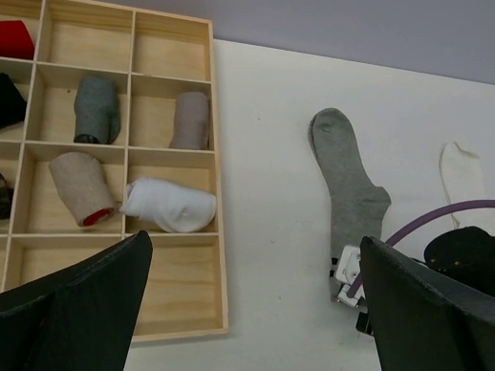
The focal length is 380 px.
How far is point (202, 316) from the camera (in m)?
0.451
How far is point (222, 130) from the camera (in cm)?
55.5
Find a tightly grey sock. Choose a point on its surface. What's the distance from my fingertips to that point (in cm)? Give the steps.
Where the fingertips would meet: pixel (254, 243), depth ≈ 14.9 cm
Tightly grey sock: pixel (96, 105), depth ≈ 45.5 cm
Forward = object depth - fingertip depth = 45.5 - 14.9 = 30.6 cm
Right of the fingertips ≈ -20.5 cm
Down from the fingertips ≈ -13.1 cm
Total distance = √(forward² + right² + down²) = √(30.6² + (-20.5)² + (-13.1)²) = 39.1 cm
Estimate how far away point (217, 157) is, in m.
0.483
